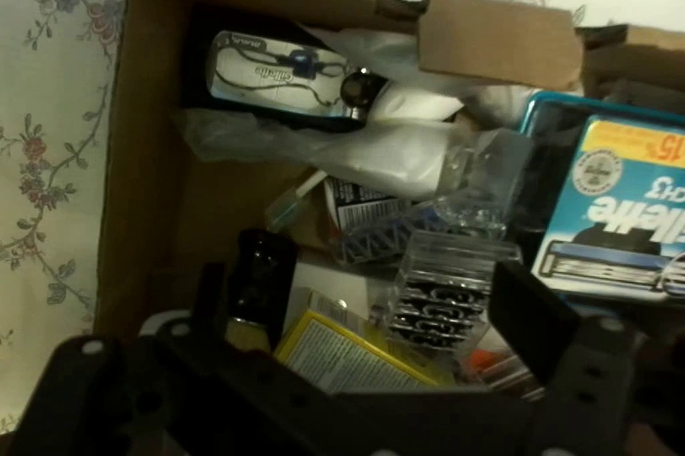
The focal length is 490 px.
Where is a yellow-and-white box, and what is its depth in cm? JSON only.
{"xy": [354, 359], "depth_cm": 25.1}
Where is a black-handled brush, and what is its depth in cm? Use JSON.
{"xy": [260, 275], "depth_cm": 27.7}
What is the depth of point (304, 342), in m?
0.251
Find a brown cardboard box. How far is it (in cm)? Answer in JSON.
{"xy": [133, 175], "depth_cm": 23.1}
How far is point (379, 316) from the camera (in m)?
0.268
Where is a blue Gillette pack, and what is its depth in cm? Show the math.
Location: (629, 207)
Endpoints: (611, 299), (629, 118)
Apparent span = sqrt((629 - 611)**2 + (299 - 118)**2) = 182 px
True span ~ 8.5 cm
Depth = focal length * true span / apparent span = 490 * 8.5 / 182 = 22.9 cm
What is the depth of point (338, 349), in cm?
25.1
